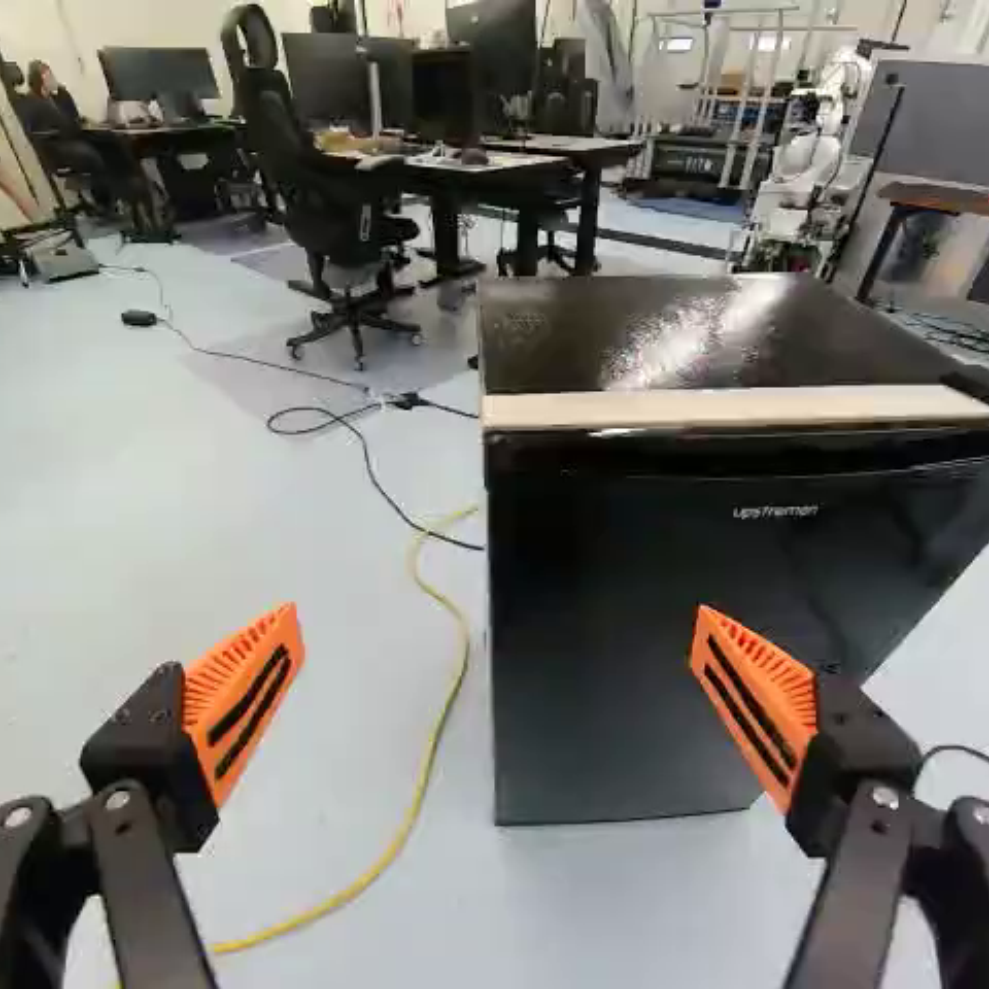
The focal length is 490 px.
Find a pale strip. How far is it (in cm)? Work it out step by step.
Position in the image: (746, 406)
Edges: (480, 414), (981, 402)
Span in pixels = √((981 - 480)² + (414 - 402)²) = 501 px
True span ≈ 41.7 cm
Distance from the camera = focal length × true span / span in pixels = 490 × 41.7 / 501 = 40.8 cm
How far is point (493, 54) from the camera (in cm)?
173.4
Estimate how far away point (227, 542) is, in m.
1.382
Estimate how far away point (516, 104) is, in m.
1.966
